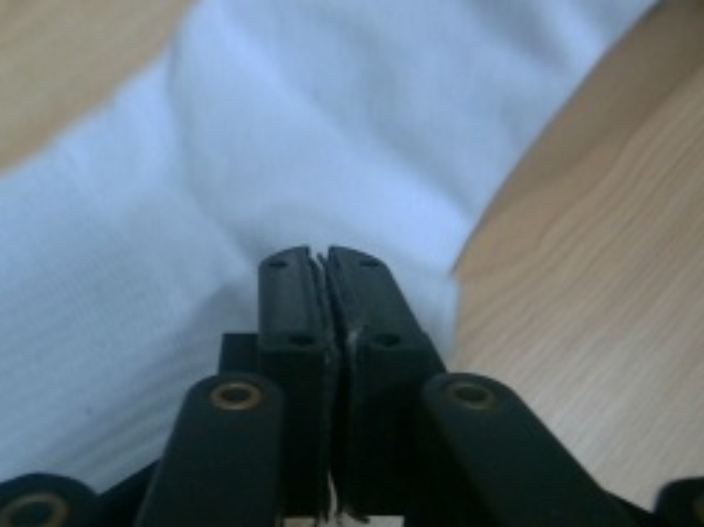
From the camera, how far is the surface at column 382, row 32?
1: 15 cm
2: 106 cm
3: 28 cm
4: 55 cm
1
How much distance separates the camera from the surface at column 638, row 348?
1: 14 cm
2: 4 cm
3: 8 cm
1
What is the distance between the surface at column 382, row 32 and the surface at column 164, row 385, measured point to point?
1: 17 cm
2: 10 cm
2
